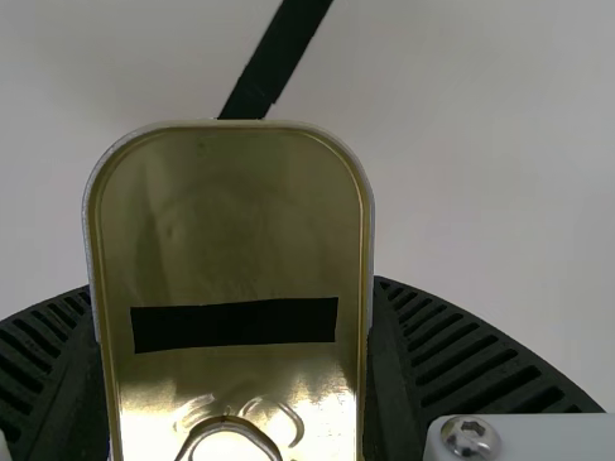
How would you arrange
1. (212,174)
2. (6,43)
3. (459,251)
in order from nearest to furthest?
(212,174) < (6,43) < (459,251)

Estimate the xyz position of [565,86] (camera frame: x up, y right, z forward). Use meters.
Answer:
(0.070, 0.126, 0.253)

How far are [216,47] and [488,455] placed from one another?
0.667 feet

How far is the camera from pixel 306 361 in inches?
3.90

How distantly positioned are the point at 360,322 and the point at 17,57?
7.63 inches

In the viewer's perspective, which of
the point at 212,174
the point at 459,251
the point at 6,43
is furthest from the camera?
the point at 459,251

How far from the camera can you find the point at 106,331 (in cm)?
9.2

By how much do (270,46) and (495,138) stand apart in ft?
0.381

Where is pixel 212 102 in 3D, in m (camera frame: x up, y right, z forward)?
(0.057, -0.042, 0.222)

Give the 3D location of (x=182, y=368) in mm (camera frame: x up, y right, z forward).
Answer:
(-27, -25, 96)

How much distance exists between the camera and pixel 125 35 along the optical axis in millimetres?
214

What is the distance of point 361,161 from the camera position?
0.775 ft

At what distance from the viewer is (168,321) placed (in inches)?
3.73

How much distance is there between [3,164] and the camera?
207mm

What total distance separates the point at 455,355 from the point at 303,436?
0.118ft

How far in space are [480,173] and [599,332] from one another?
108mm

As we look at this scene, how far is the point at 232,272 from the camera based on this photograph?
9.6cm

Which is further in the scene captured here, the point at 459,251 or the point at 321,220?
the point at 459,251

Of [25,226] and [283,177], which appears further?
[25,226]

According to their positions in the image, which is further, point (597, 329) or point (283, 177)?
point (597, 329)

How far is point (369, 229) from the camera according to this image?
10.0cm

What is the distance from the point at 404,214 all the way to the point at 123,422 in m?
0.175

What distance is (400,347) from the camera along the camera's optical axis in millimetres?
91
